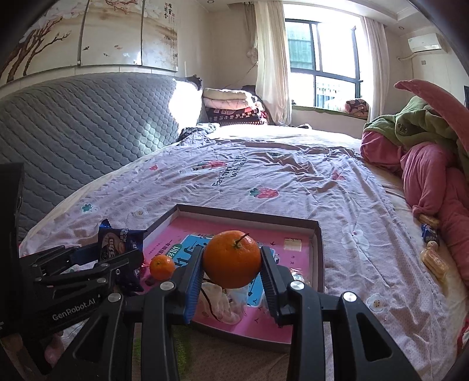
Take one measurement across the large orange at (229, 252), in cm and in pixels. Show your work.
Actual span: about 3.7 cm
Edge pixels: (226, 230), (236, 289)
Span in the image = sqrt((236 - 226)^2 + (289 - 230)^2) = 60 px
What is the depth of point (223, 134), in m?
1.21
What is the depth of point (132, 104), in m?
0.82
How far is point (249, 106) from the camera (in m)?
1.70
